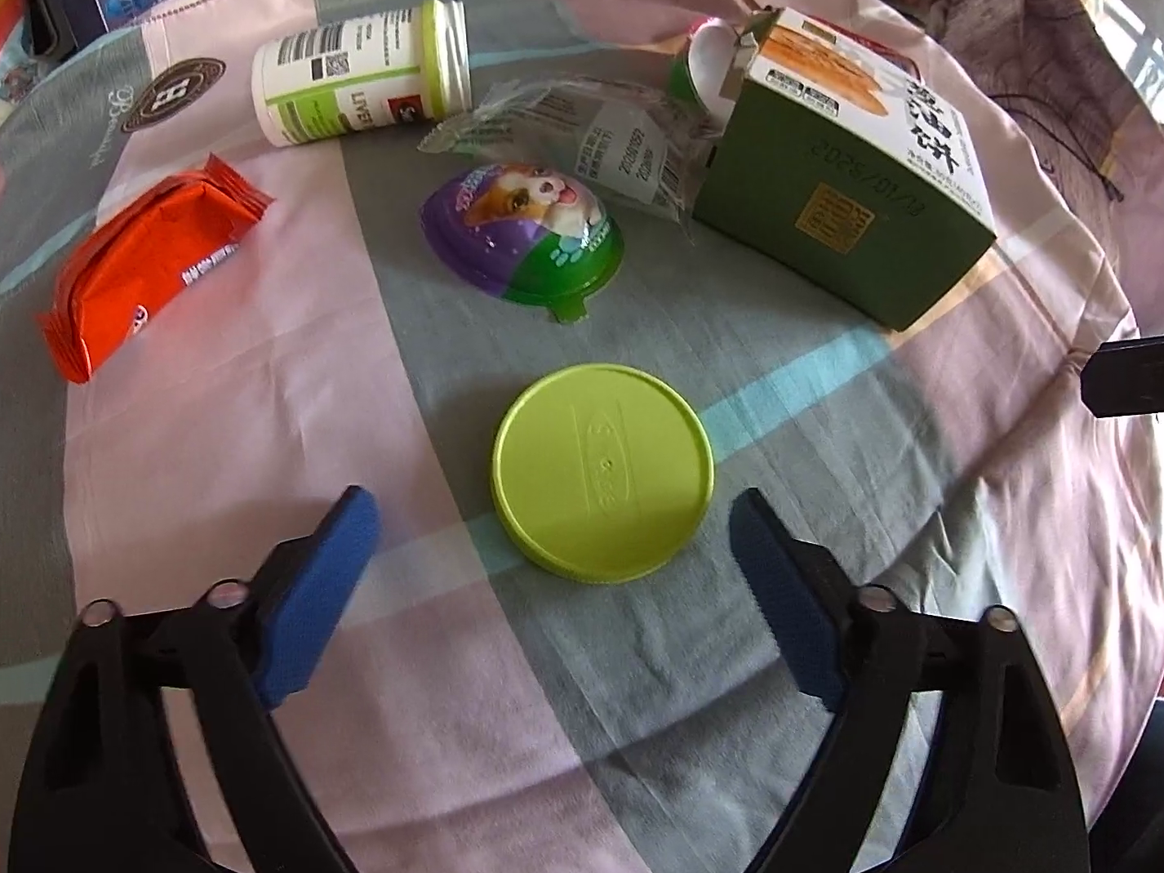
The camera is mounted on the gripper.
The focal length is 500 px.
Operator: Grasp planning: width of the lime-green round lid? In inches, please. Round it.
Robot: Around 2 inches across.
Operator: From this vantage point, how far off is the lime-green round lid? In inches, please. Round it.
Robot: Roughly 5 inches from the viewpoint.
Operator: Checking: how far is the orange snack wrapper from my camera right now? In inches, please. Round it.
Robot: Around 5 inches.
